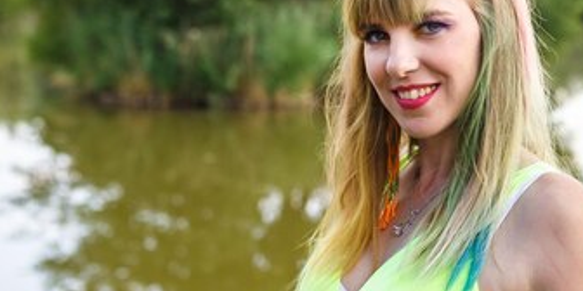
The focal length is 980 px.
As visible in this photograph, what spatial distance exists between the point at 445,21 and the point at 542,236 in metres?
0.33

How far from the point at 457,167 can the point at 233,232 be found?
5843 millimetres

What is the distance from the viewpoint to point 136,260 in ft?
21.0

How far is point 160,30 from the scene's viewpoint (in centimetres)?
1352

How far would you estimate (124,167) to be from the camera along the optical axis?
31.5ft

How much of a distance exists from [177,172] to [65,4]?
7.20 meters

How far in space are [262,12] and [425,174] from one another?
473 inches

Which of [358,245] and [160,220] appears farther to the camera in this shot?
[160,220]

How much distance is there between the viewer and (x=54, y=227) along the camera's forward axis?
7270 millimetres

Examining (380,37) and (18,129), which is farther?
(18,129)

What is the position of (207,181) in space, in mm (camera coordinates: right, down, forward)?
(-770, 325, 8988)

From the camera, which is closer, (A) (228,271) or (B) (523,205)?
(B) (523,205)

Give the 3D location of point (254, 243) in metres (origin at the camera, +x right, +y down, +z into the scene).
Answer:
(-0.26, 0.68, 6.86)

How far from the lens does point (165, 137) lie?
1122 cm

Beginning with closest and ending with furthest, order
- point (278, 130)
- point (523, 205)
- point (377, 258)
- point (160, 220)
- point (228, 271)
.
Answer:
point (523, 205), point (377, 258), point (228, 271), point (160, 220), point (278, 130)

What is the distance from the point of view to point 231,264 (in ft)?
20.8

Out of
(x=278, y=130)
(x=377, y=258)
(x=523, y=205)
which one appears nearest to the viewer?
(x=523, y=205)

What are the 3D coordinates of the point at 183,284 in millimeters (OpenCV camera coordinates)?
(-651, 838, 5914)

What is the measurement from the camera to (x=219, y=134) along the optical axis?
1141cm

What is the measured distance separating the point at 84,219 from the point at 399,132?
6153 millimetres

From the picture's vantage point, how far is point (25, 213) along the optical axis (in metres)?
7.69

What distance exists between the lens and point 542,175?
121cm

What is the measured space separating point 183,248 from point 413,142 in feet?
17.1
